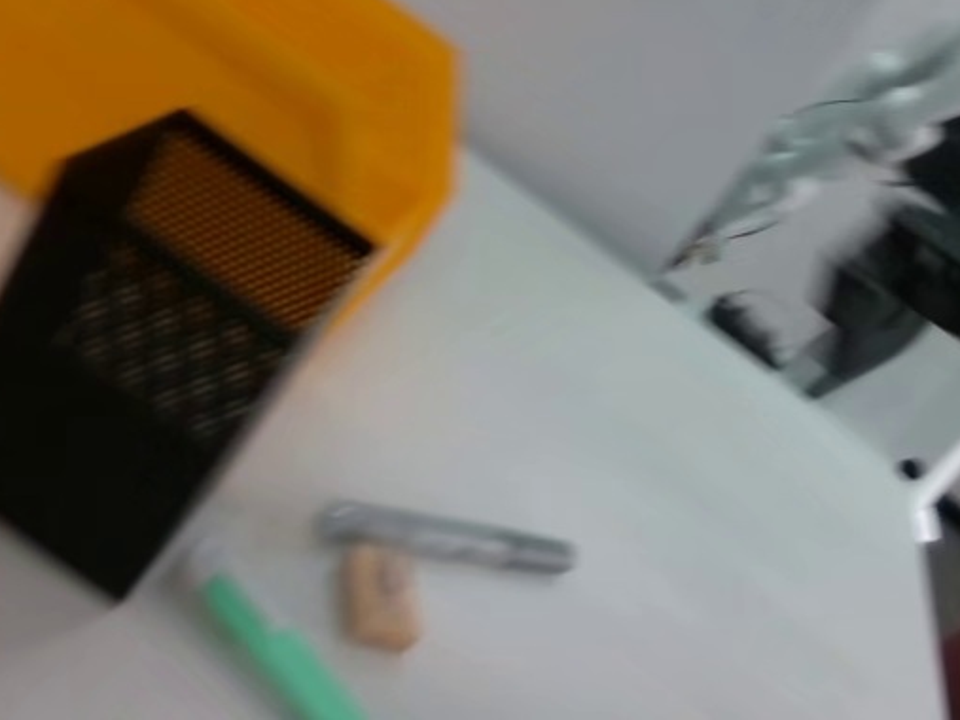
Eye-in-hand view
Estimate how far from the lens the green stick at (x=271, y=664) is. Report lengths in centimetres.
33.1 centimetres
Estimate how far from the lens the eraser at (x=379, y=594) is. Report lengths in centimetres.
37.4 centimetres
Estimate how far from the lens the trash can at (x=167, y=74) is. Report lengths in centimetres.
40.7 centimetres
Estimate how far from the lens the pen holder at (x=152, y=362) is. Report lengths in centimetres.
29.1 centimetres
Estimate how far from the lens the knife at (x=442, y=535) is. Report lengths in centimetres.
41.6 centimetres
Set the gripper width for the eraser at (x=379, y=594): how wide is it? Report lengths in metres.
0.025 metres
